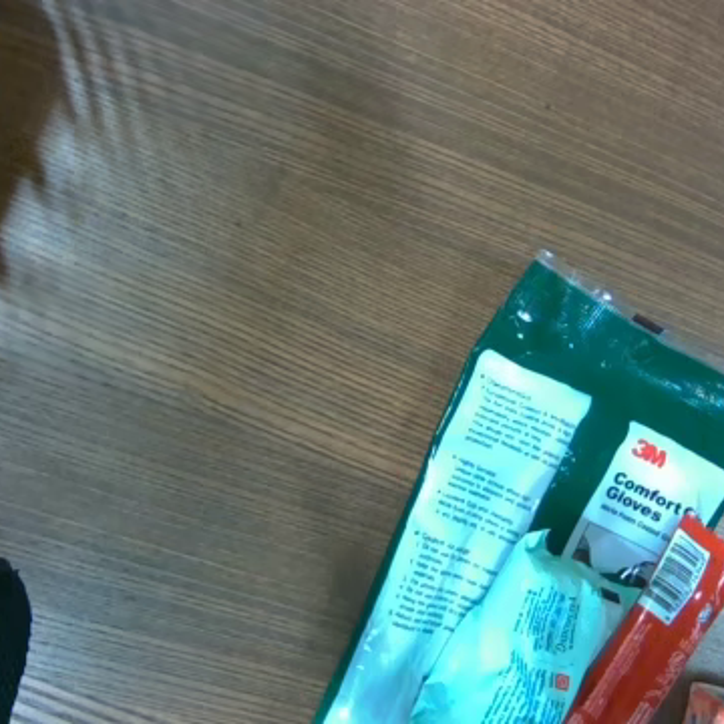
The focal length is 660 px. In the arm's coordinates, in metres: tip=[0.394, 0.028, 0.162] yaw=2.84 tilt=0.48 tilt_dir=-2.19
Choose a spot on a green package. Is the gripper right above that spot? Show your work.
Green package: at (600, 429)
Where the gripper would land: (325, 444)
Error right in the picture ≈ 0.112 m
Error up in the picture ≈ 0.008 m
Picture right, in the arm's axes = (cos(yaw), sin(yaw)) = (cos(2.84), sin(2.84)) = (-0.955, 0.297)
Picture up, in the arm's axes = (-sin(yaw), cos(yaw)) = (-0.297, -0.955)
Move = error right × picture right + error up × picture up = 0.112 × (-0.955, 0.297) + 0.008 × (-0.297, -0.955) = (-0.109, 0.026) m
Target = tip + move = (0.394, 0.028) + (-0.109, 0.026) = (0.285, 0.054) m
Length of the move = √((-0.109)² + 0.026²) = 0.112 m
Lined up (within 0.02 m)? 0.112 ≥ 0.02, so no
